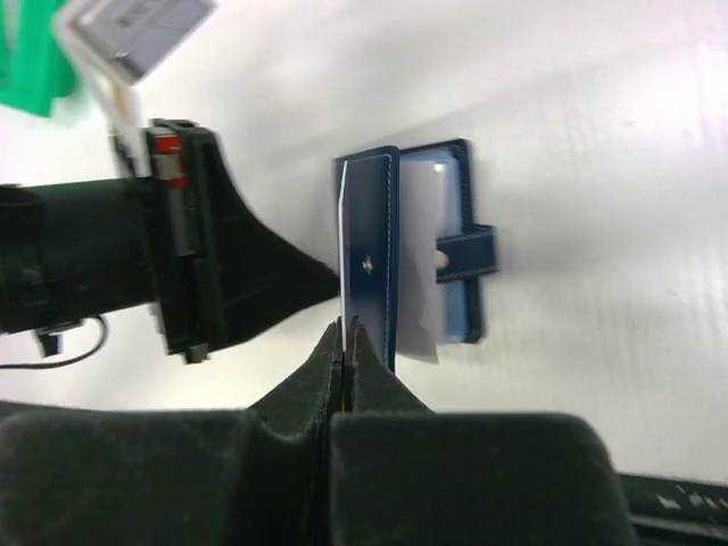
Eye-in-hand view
### Need depth of the surface at x=545, y=171 from the camera. Answer in cm. Answer in JSON.
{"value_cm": 20.4}

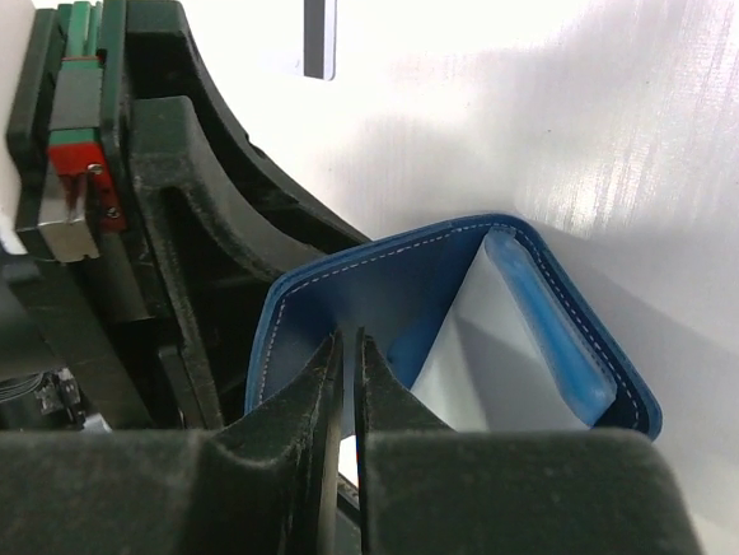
### Need depth of the surface at x=365, y=108 from the camera. Answer in cm. Answer in JSON.
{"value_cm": 18.6}

